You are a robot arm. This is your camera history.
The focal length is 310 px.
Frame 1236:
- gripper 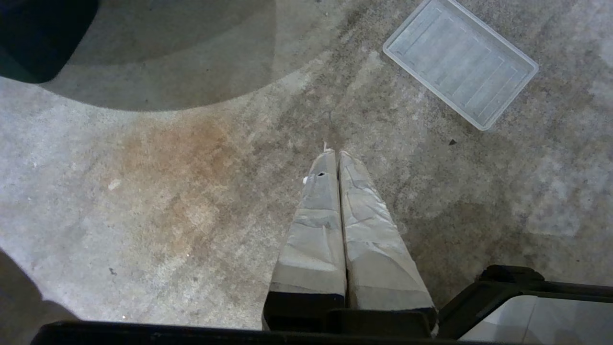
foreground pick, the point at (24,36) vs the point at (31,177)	the point at (24,36)
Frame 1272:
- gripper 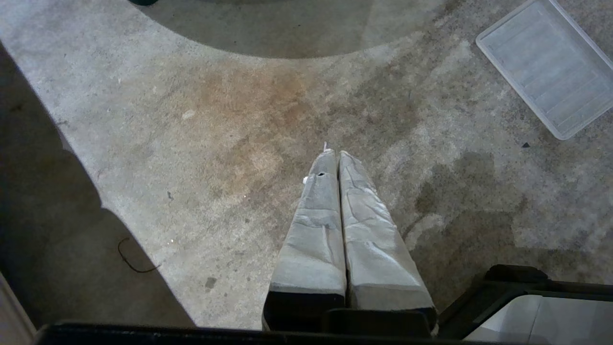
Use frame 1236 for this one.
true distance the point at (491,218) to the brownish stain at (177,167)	61.6cm
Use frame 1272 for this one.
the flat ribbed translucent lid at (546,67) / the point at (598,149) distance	18.8cm
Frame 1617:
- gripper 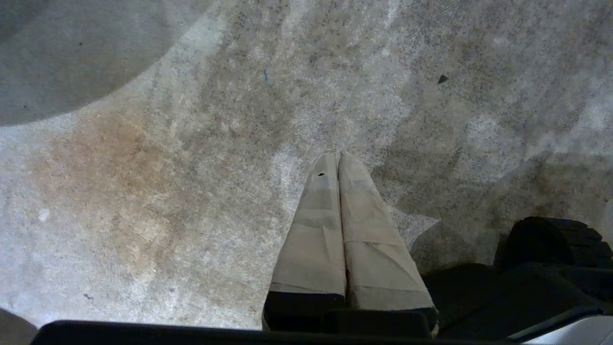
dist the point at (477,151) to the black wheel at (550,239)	14.8cm
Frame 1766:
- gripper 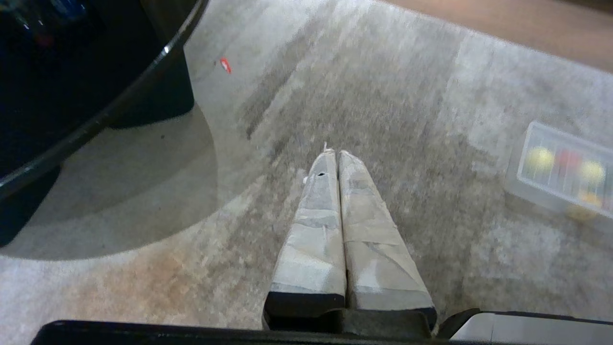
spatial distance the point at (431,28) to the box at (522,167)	56.8cm
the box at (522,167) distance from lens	70.7cm
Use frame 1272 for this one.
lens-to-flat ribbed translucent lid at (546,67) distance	61.5cm
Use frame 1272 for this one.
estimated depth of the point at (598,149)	59.1cm
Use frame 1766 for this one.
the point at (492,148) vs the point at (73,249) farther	the point at (492,148)
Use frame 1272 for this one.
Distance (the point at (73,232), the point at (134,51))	39.3cm
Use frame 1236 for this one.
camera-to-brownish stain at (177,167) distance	61.0cm
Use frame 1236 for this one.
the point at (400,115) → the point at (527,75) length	26.9cm
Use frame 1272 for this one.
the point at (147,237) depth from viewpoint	60.1cm
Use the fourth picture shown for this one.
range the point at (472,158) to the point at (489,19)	59.4cm
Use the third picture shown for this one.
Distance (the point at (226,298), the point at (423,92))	46.8cm
